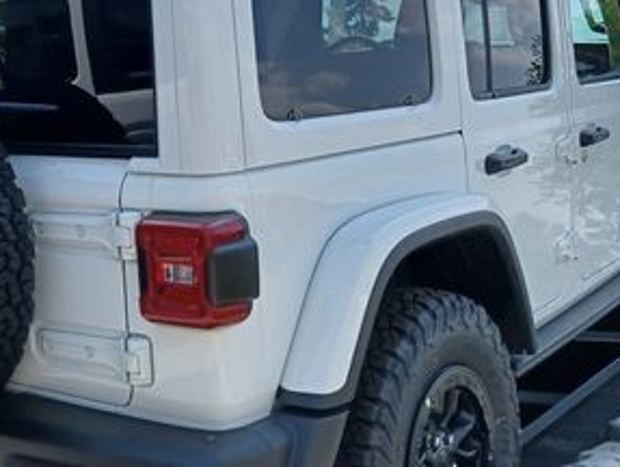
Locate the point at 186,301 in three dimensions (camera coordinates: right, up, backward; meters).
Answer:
(-0.30, -0.16, -2.86)

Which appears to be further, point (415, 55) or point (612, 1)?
point (612, 1)

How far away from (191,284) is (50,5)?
94 cm

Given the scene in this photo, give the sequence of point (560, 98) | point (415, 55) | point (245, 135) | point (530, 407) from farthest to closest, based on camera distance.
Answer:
point (530, 407) > point (560, 98) > point (415, 55) > point (245, 135)

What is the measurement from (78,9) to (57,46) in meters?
0.14

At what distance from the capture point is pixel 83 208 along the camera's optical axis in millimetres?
3024

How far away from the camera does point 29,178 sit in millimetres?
3115

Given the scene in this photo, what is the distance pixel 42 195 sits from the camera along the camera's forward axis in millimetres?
3083

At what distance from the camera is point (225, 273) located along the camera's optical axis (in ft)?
9.26

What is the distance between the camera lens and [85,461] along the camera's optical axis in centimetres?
297

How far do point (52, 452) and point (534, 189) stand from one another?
81.6 inches

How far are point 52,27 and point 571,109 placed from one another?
7.25 ft

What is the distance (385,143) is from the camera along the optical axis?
349 cm

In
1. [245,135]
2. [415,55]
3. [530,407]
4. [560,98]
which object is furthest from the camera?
[530,407]

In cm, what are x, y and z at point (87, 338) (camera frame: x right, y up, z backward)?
(-57, -27, -304)

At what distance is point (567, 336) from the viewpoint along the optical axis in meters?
4.55

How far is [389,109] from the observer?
3548 millimetres

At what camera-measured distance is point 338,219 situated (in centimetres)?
327

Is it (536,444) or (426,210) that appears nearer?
(426,210)

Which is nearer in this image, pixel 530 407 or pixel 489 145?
pixel 489 145

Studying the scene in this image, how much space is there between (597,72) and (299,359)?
8.13 ft

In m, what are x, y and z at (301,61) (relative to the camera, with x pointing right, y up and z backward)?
(-0.02, 0.46, -3.24)

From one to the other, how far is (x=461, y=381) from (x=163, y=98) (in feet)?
4.54
